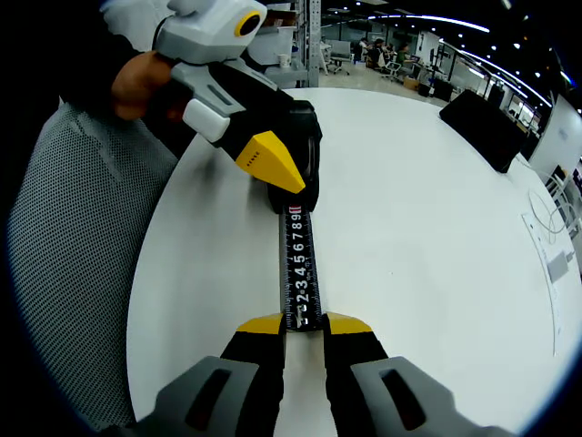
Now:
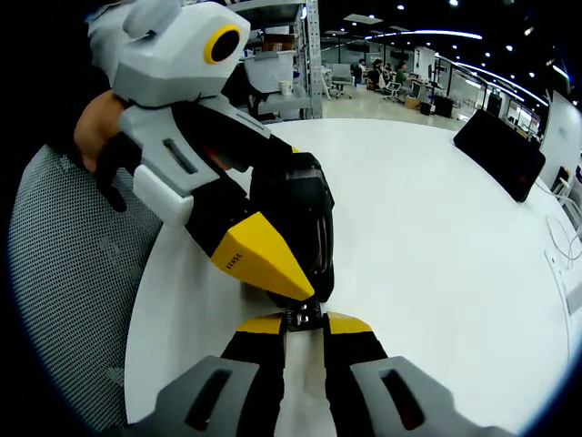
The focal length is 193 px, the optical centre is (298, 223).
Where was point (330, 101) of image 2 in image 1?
[327, 76]
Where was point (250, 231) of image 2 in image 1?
[266, 139]
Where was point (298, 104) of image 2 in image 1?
[295, 76]
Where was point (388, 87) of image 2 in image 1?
[388, 67]
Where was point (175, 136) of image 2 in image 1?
[213, 83]
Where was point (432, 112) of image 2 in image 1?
[431, 94]
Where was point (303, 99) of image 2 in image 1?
[300, 72]
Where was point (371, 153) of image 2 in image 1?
[360, 116]
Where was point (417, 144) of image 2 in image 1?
[405, 114]
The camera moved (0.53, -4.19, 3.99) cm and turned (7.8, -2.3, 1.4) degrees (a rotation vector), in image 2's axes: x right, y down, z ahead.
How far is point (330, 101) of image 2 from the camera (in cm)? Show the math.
Same point in image 1: (327, 76)
Lens distortion: too large to triangulate
Depth by eye ≈ 330.6 cm
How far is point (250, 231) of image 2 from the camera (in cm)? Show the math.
Same point in image 1: (266, 139)
Lens distortion: too large to triangulate
Depth by eye ≈ 7.9 cm
